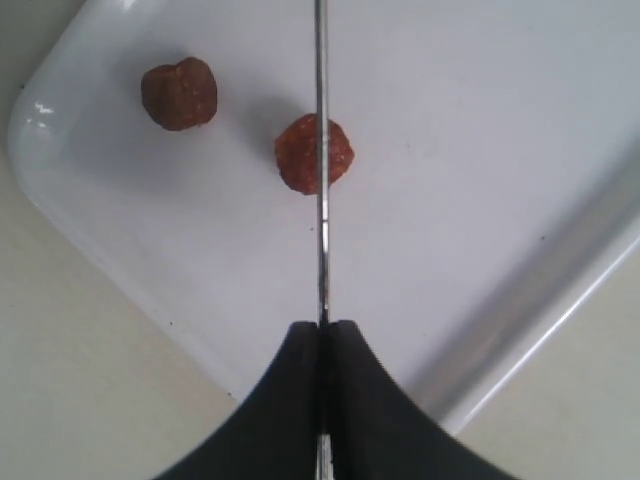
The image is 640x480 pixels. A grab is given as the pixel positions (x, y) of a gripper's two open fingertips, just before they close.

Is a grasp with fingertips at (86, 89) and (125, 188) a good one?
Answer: No

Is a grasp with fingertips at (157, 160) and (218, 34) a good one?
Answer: Yes

